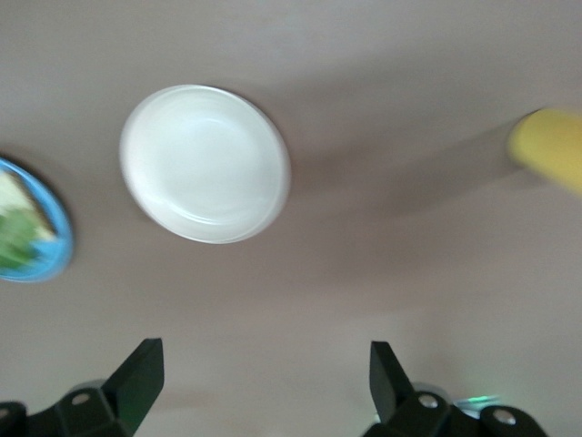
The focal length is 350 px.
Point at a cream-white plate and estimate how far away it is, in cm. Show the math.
Position in the image: (205, 158)
Endpoints: (205, 86), (205, 241)
Apparent size = 241 - 86 = 155 px
True size: about 19.8 cm
Distance = focal length * true size / apparent size = 350 * 19.8 / 155 = 44.7 cm
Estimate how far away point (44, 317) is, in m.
0.59
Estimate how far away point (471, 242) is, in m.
0.47
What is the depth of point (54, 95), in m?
0.42
